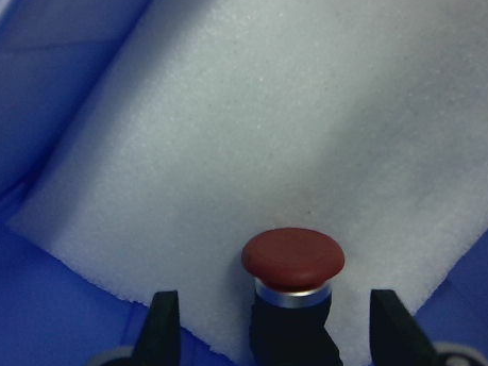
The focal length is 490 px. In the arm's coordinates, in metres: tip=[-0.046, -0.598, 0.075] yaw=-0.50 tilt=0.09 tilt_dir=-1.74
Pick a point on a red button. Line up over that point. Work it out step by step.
Red button: at (292, 258)
Where the gripper would land: (267, 286)
Gap right in the image ≈ 0.010 m
Gap up in the image ≈ 0.009 m
Image right, in the arm's axes = (cos(yaw), sin(yaw)) = (cos(-0.50), sin(-0.50)) = (0.878, -0.479)
Image up, in the arm's axes = (-sin(yaw), cos(yaw)) = (0.479, 0.878)
Move = gap right × image right + gap up × image up = 0.010 × (0.878, -0.479) + 0.009 × (0.479, 0.878) = (0.013, 0.003) m
Target = tip + move = (-0.046, -0.598) + (0.013, 0.003) = (-0.033, -0.595) m
Length of the move = √(0.013² + 0.003²) = 0.013 m
Lined up before moving (within 0.02 m)? 0.013 < 0.02, so yes
